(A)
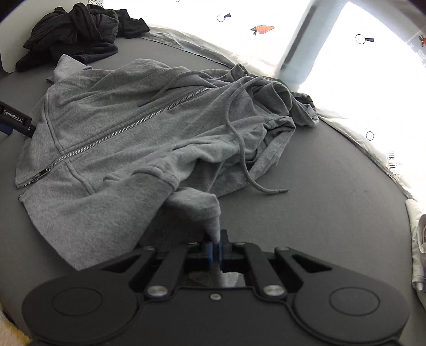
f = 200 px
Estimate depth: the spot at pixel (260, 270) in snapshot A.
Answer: ~6.9 cm
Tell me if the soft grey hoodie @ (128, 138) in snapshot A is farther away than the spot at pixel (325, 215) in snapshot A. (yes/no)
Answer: No
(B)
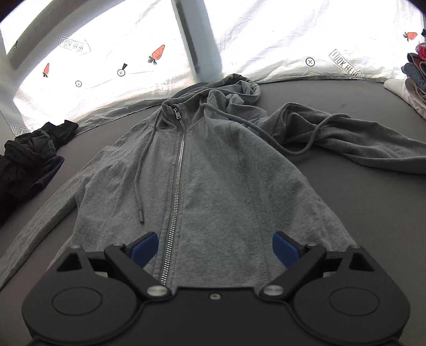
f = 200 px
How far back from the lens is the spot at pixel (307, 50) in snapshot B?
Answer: ~43.1 cm
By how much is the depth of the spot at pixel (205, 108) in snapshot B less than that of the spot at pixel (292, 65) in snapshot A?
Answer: 12.6 cm
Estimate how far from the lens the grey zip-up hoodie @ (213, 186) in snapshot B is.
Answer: ~23.6 cm
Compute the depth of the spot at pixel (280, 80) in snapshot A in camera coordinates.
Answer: ~49.4 cm
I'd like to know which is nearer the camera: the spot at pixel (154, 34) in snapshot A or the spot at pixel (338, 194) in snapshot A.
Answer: The spot at pixel (338, 194) in snapshot A
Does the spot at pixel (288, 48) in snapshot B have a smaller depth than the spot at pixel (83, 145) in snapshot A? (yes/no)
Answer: No
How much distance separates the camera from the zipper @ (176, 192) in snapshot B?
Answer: ~24.9 cm
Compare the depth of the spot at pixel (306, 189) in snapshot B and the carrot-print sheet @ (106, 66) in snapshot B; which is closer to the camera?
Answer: The spot at pixel (306, 189) in snapshot B
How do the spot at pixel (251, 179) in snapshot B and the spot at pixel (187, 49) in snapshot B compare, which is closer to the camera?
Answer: The spot at pixel (251, 179) in snapshot B
